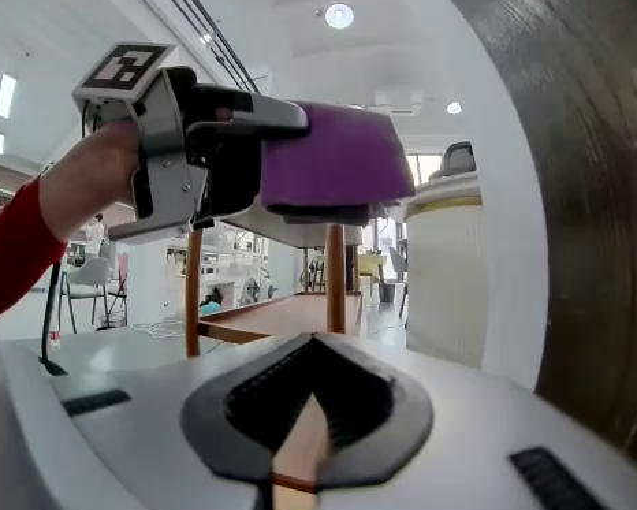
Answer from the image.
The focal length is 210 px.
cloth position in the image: (332,166)
